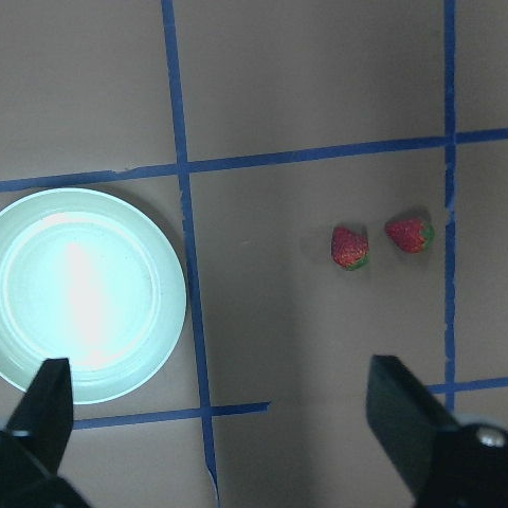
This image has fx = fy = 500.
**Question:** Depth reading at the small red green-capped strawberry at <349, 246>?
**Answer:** 432 mm

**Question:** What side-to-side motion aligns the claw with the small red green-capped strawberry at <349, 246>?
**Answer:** Right by 127 mm

